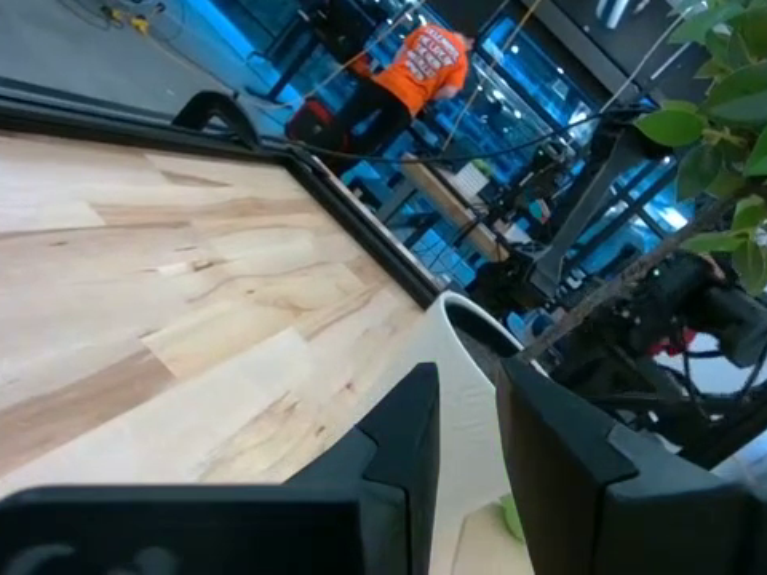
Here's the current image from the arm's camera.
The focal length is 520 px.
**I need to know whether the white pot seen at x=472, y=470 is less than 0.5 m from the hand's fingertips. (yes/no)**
Yes

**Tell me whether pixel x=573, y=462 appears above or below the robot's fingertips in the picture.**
Below

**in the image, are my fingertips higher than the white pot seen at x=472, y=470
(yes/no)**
Yes

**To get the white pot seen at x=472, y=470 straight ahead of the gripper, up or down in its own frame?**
Down

